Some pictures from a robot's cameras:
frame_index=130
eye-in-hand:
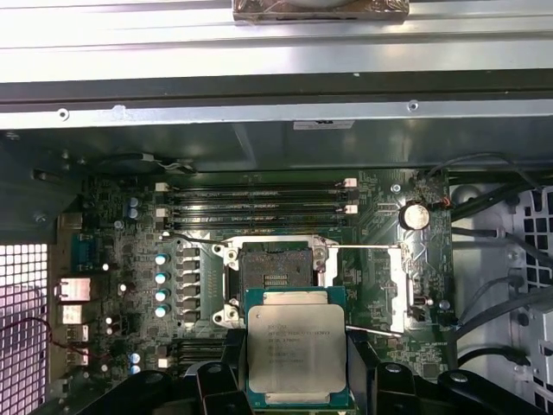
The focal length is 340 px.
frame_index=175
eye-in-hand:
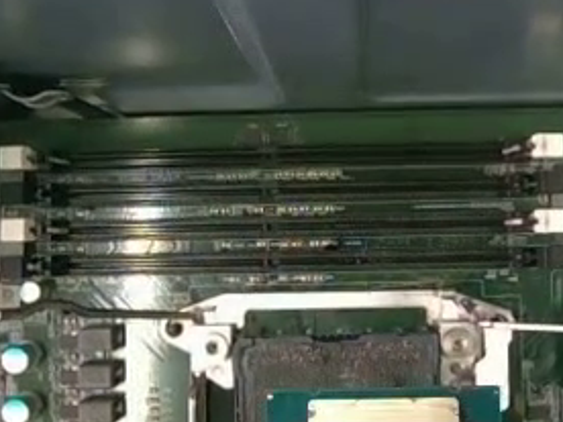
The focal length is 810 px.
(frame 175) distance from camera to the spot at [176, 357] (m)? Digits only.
0.239
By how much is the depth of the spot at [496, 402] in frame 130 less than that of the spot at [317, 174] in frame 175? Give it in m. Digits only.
0.145
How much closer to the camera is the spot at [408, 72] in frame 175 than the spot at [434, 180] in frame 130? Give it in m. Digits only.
0.083
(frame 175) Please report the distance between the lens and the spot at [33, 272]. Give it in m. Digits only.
0.230
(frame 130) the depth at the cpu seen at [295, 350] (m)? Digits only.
0.151
